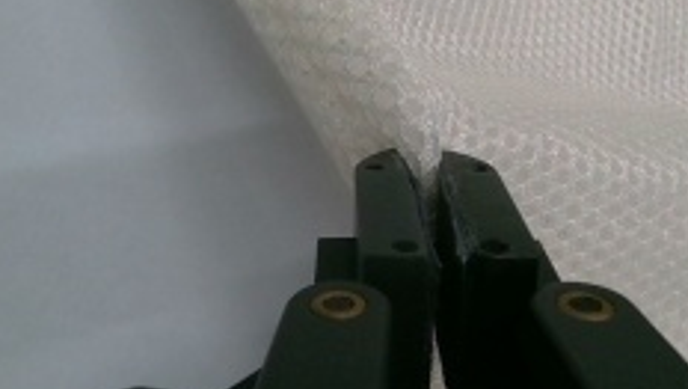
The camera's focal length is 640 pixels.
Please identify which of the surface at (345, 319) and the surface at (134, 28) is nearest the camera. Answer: The surface at (345, 319).
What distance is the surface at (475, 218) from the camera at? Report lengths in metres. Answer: 0.089 metres.
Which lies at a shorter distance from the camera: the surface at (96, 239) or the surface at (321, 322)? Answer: The surface at (321, 322).
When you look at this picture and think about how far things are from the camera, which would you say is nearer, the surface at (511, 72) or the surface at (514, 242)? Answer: The surface at (514, 242).
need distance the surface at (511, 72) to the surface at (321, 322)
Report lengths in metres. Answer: 0.134 metres.
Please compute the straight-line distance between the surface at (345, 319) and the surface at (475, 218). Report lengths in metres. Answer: 0.027 metres.
